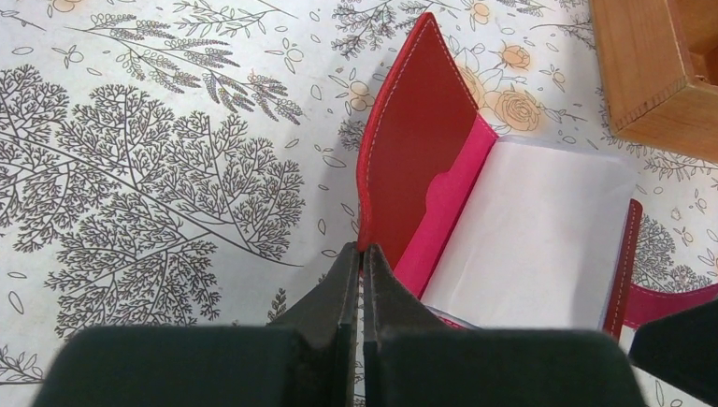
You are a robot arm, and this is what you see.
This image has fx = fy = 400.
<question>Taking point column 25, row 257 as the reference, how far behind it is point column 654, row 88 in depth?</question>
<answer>~5.9 cm.</answer>
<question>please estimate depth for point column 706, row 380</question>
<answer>~10.2 cm.</answer>
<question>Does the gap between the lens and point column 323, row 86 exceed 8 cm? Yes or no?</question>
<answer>Yes.</answer>
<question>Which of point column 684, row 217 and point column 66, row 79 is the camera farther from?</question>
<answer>Point column 684, row 217.</answer>
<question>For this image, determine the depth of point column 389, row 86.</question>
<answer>~14.5 cm.</answer>
